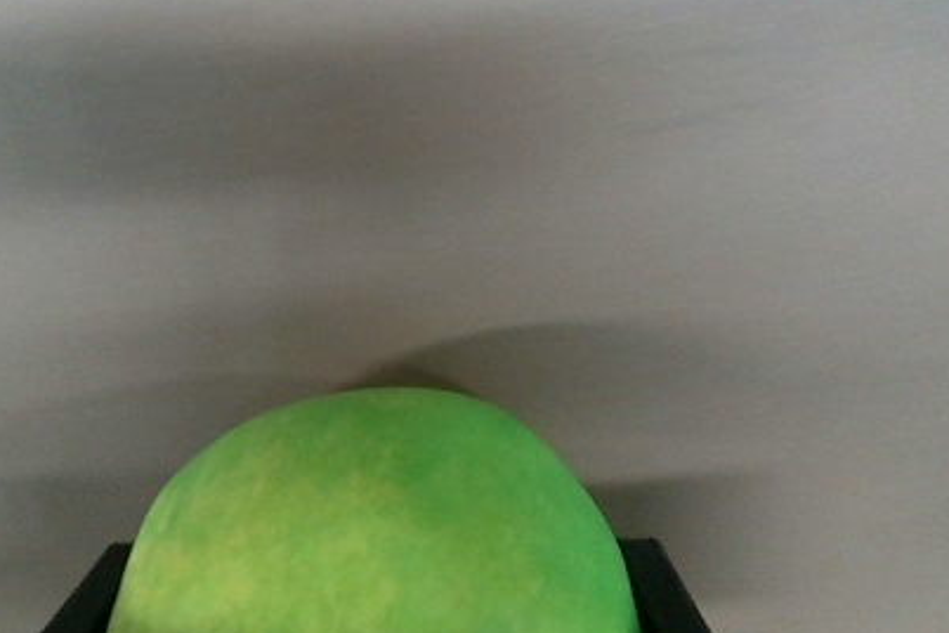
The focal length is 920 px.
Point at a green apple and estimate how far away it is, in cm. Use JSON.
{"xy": [376, 598], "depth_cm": 11.1}
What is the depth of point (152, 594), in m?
0.119
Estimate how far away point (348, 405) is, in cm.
14.3
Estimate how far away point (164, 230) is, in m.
0.151
